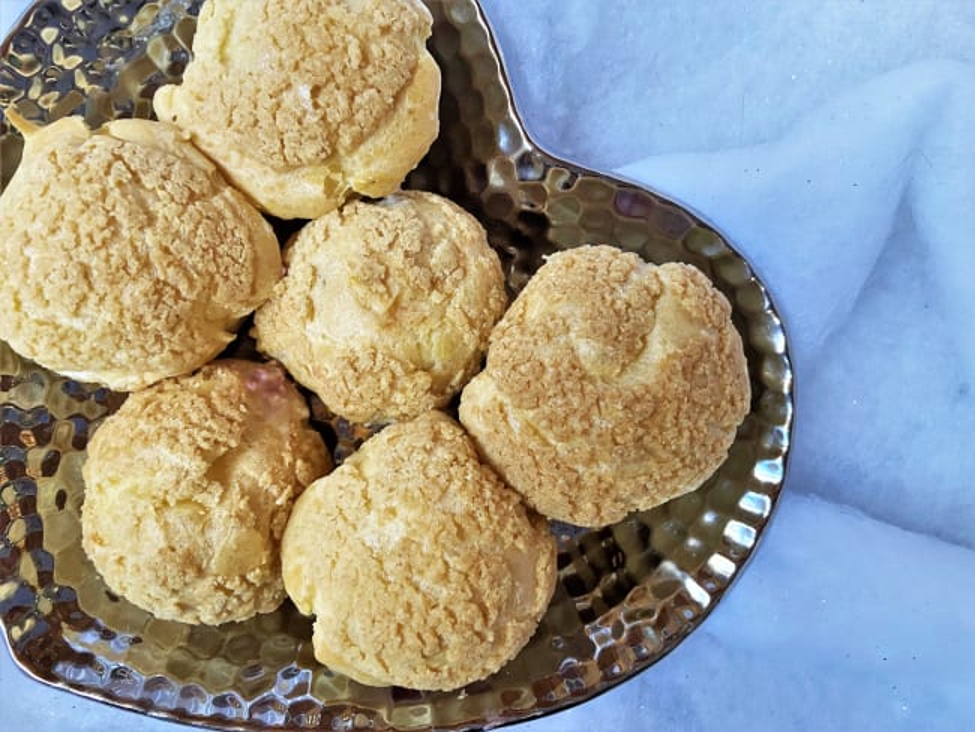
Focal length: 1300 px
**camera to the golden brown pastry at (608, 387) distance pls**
Approximately 299 millimetres.

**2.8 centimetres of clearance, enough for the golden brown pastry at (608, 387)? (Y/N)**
N.

